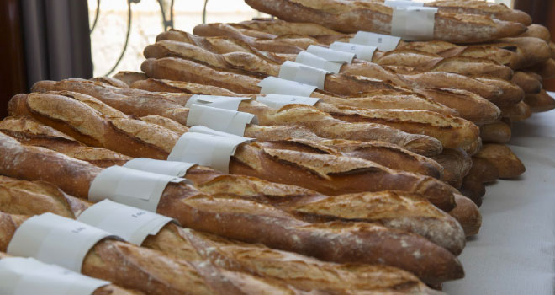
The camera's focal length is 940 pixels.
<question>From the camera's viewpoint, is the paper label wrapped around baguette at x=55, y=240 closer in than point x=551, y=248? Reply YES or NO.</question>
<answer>YES.</answer>
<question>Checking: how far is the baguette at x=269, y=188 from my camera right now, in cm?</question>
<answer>106.8 cm.</answer>
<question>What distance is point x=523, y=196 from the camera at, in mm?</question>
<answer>1414 mm.</answer>
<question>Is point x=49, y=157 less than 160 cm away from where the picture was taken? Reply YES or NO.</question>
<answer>YES.</answer>
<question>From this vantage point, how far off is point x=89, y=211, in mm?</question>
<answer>1018 mm.</answer>
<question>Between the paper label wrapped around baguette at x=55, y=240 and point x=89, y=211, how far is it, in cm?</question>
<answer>6.8 cm.</answer>
